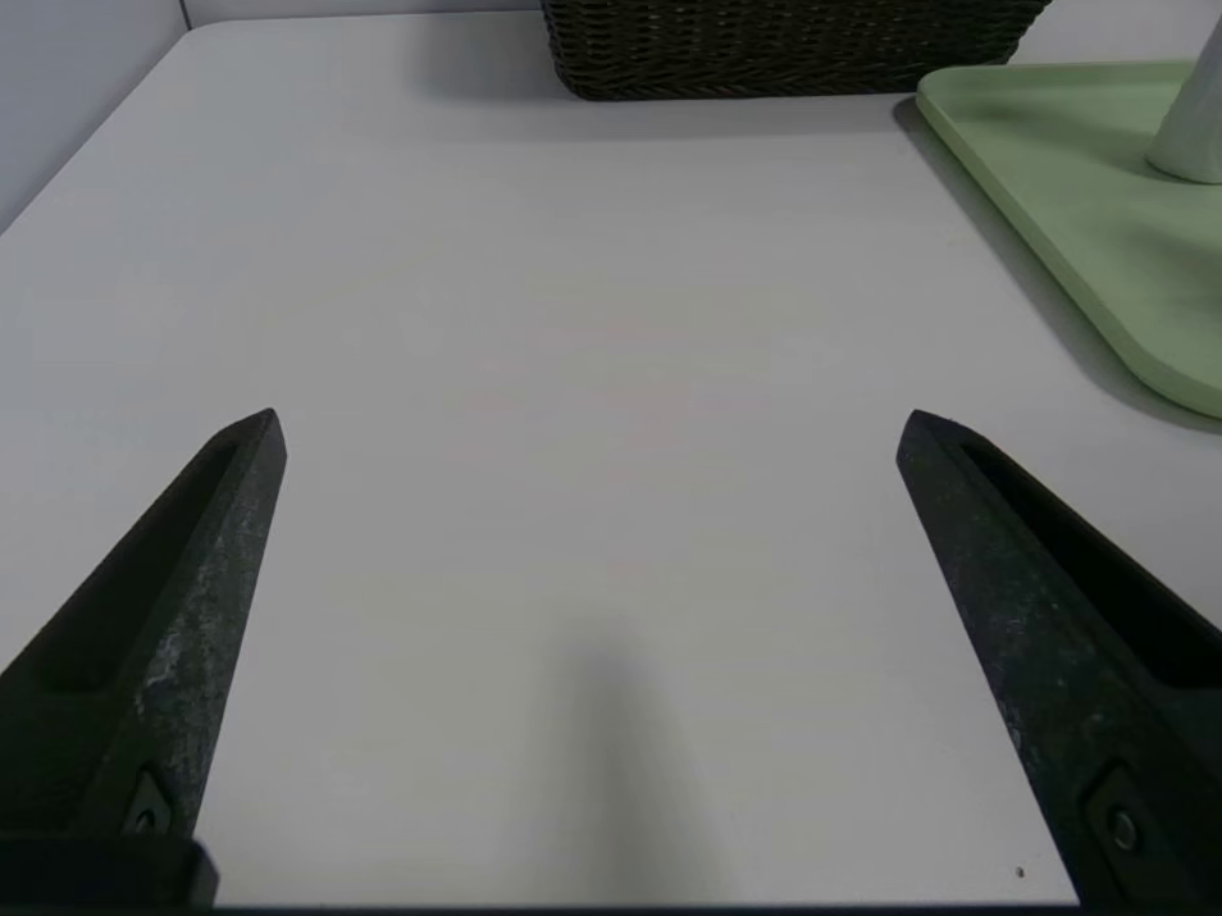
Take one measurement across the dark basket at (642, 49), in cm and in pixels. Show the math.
Physical size ≈ 23.1 cm
Edge pixels: (552, 49), (1013, 49)
Size in the image = 1013 - 552 = 461 px
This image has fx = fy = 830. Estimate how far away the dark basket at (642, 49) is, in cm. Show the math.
Depth = focal length * physical size / size in the image = 830 * 23.1 / 461 = 41.6 cm
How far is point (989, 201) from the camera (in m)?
0.346
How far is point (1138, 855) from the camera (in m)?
0.072
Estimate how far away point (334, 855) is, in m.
0.175
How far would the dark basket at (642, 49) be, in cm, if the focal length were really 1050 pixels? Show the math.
Depth = focal length * physical size / size in the image = 1050 * 23.1 / 461 = 52.6 cm
